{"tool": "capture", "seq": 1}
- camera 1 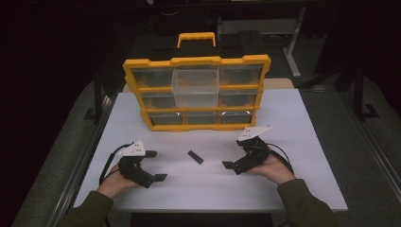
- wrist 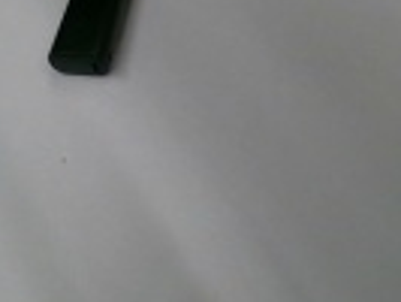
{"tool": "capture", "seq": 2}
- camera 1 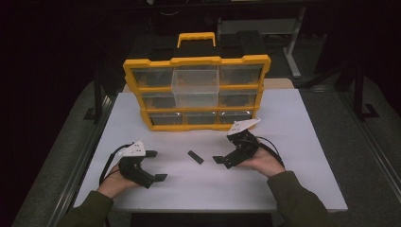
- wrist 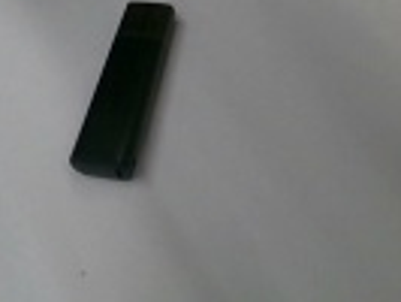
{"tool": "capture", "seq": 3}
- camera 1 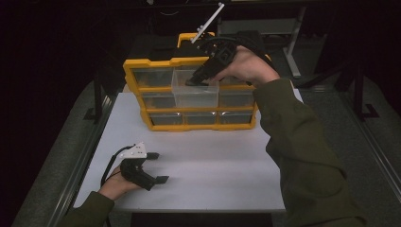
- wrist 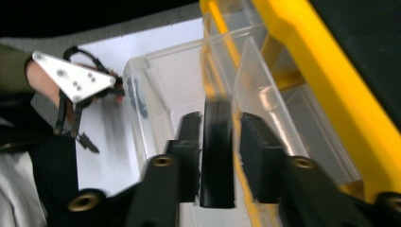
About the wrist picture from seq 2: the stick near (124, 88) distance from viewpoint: 194mm
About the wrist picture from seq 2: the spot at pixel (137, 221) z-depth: 182mm
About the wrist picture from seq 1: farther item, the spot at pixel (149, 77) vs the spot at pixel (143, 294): the spot at pixel (149, 77)
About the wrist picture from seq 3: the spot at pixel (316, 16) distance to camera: 105mm
